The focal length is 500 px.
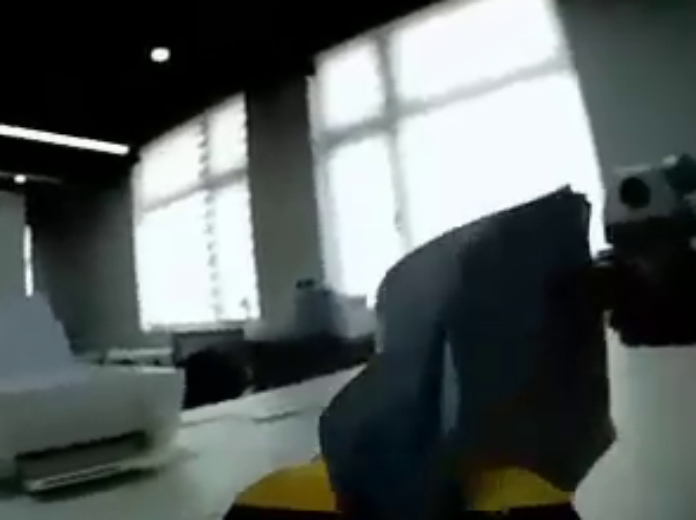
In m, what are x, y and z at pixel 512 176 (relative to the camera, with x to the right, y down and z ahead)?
(0.885, -0.450, 2.569)

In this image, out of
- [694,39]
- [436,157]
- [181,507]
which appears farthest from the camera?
[436,157]

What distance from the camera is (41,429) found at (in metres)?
0.627

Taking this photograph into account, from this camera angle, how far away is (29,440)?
60.9 cm

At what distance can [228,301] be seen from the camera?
383.8 centimetres

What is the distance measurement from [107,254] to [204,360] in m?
3.226

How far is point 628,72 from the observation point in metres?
2.184

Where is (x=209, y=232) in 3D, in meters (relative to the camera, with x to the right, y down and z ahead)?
(-1.142, -0.214, 4.012)

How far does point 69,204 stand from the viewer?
576.2 centimetres

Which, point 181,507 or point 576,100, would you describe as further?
point 576,100

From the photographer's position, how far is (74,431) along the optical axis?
67.9 centimetres

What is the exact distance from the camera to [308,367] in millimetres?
2671

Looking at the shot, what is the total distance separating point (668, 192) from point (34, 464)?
2.843ft

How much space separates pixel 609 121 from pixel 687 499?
2.375 m

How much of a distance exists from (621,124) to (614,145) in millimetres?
122

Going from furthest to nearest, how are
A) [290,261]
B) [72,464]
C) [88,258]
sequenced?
1. [88,258]
2. [290,261]
3. [72,464]

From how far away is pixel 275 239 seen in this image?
11.543ft

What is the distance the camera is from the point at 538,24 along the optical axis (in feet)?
8.141

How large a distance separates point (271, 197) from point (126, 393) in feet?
9.542

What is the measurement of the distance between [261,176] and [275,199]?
0.246 metres

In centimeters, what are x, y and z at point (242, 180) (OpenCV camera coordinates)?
(-82.2, -60.6, 379.5)

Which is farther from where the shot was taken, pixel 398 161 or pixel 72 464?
pixel 398 161

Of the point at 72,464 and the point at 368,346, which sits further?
the point at 368,346
